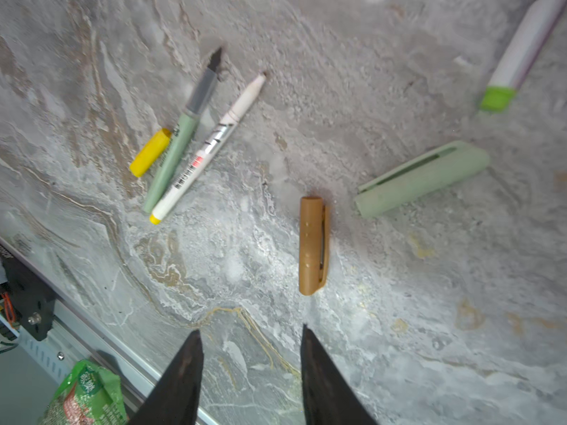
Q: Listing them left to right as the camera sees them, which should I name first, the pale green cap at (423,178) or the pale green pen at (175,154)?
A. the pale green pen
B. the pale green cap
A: A
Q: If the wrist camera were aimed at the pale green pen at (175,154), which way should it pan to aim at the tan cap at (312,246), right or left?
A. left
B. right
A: B
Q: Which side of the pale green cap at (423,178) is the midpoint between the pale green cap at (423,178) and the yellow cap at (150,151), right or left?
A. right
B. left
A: B
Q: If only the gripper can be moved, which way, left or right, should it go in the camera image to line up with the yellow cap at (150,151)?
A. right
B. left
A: B
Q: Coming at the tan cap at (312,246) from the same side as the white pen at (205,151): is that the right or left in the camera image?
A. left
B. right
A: A
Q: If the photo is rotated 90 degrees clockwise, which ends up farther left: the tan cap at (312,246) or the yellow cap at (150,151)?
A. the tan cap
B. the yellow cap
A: A
